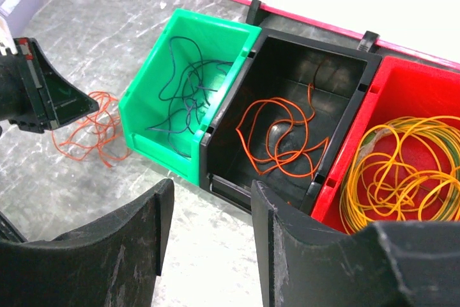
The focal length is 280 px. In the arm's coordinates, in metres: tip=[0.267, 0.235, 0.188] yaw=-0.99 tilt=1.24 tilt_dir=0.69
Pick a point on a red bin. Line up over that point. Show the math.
Red bin: at (426, 84)
Where the gripper would land: (269, 220)
Gap right in the image ≈ 0.151 m
Gap up in the image ≈ 0.099 m
Image right, in the arm's axes = (cos(yaw), sin(yaw)) = (cos(-0.99), sin(-0.99)) = (0.549, -0.836)
Image up, in the arm's axes = (-sin(yaw), cos(yaw)) = (0.836, 0.549)
Move = gap right × image right + gap up × image up = 0.151 × (0.549, -0.836) + 0.099 × (0.836, 0.549) = (0.166, -0.072) m
Goal = tip + move = (0.267, 0.235) + (0.166, -0.072) = (0.433, 0.163) m
Length of the move = √(0.166² + (-0.072)²) = 0.181 m
Already lined up (within 0.02 m)? 0.181 ≥ 0.02, so no
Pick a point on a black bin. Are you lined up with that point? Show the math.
Black bin: at (330, 71)
Where the gripper would land: (269, 220)
Gap right in the image ≈ 0.081 m
Gap up in the image ≈ 0.142 m
Image right, in the arm's axes = (cos(yaw), sin(yaw)) = (cos(-0.99), sin(-0.99)) = (0.549, -0.836)
Image up, in the arm's axes = (-sin(yaw), cos(yaw)) = (0.836, 0.549)
Move = gap right × image right + gap up × image up = 0.081 × (0.549, -0.836) + 0.142 × (0.836, 0.549) = (0.163, 0.010) m
Goal = tip + move = (0.267, 0.235) + (0.163, 0.010) = (0.430, 0.245) m
Length of the move = √(0.163² + 0.010²) = 0.163 m
Lined up (within 0.02 m)? 0.163 ≥ 0.02, so no
